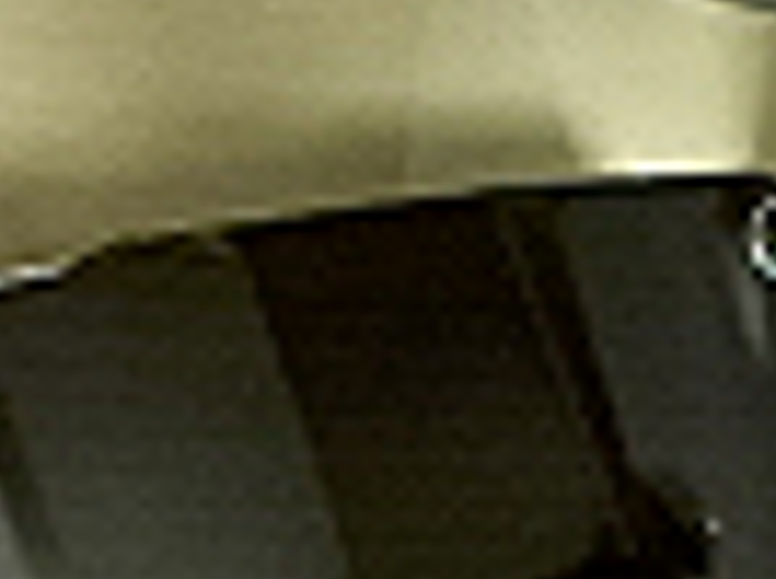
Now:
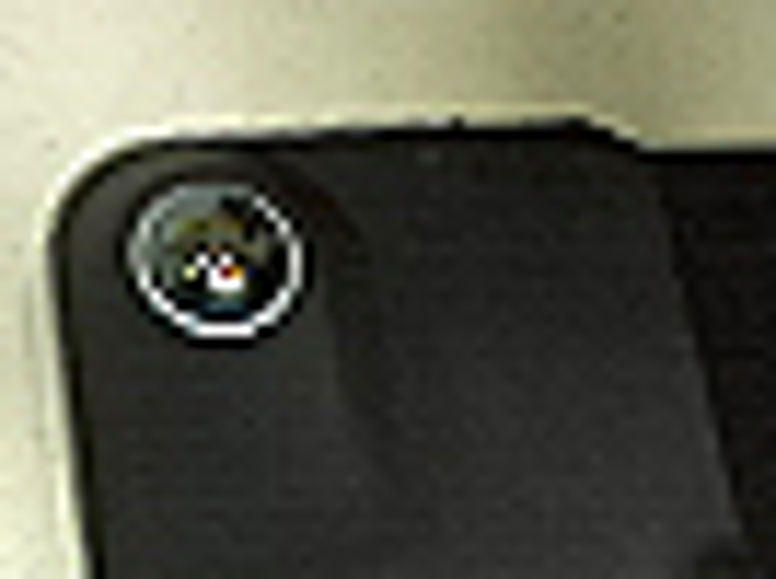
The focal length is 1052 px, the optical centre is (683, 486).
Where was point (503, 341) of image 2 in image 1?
[141, 457]
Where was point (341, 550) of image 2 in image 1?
out of view
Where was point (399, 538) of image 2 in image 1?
out of view
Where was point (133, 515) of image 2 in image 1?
out of view
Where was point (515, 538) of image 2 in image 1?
out of view
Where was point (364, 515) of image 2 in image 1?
out of view
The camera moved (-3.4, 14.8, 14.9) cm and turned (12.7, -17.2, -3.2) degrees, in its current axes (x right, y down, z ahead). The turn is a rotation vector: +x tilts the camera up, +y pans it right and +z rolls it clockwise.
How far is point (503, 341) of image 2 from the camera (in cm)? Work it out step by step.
Match in image 1: (141, 457)
Lens distortion: small
Corrected for the turn = (141, 457) rotated by (-12.7, 17.2, 3.2) degrees = (488, 666)
Disparity in y = 666 − 341 = 325 px
Pixels from centre = 666 − 486 = 180 px
Depth = (focal length × move down − pixels from centre × move ahead) ÷ disparity = (1052 × 14.8 − 180 × 14.9) ÷ 325 = (15569.6 − 2682) ÷ 325 = 12887.6 ÷ 325 = 39.7 cm
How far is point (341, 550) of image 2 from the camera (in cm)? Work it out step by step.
Match in image 1: out of view, so can't triangulate
Estimated depth ≈ 36.2 cm
